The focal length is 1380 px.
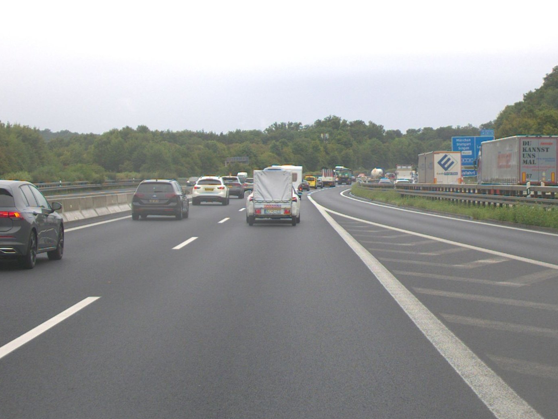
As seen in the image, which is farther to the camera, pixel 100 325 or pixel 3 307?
pixel 3 307

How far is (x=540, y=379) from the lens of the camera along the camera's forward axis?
34.2ft

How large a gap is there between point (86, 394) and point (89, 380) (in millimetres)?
805

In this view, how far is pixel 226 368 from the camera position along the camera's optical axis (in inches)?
435

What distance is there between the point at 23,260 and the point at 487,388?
12.8m

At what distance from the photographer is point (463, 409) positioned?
9.10m

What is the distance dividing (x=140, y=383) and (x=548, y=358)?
360 centimetres

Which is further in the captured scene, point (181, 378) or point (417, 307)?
point (417, 307)

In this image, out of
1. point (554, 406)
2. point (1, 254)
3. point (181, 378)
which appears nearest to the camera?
point (554, 406)

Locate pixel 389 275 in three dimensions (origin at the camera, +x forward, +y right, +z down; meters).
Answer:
(21.56, 1.73, 1.02)

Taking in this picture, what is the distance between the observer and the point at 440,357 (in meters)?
12.0

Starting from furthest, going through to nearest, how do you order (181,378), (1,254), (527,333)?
(1,254) → (527,333) → (181,378)

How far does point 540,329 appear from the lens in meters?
14.0

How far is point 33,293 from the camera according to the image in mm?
17988

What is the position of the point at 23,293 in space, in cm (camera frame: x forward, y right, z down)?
(1792, -329, 107)

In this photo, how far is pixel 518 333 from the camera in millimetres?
13649

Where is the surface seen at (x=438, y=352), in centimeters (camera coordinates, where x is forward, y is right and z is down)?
(1224, 142, 126)

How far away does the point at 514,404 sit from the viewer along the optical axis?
933 cm

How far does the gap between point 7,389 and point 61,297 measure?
25.4 ft

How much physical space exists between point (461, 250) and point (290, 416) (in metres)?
20.4

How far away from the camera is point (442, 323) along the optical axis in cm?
1453

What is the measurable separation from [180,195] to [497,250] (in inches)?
832

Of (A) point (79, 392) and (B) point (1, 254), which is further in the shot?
(B) point (1, 254)
